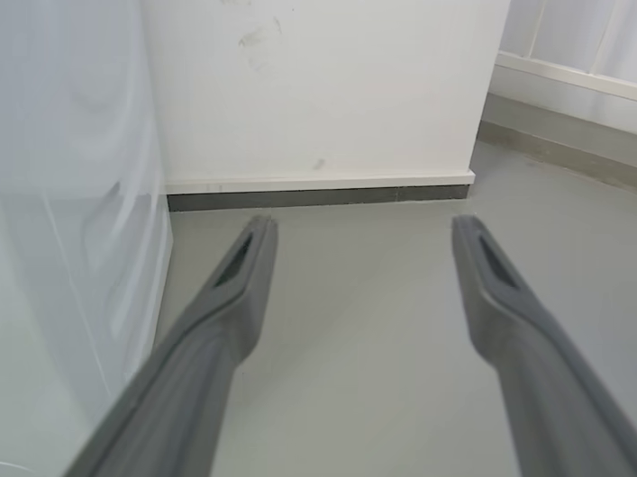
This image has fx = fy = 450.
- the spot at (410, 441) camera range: 24.3 inches
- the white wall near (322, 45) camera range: 33.4 inches
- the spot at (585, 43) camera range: 52.7 inches
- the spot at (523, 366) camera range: 3.0 inches
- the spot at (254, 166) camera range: 39.0 inches
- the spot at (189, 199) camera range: 40.1 inches
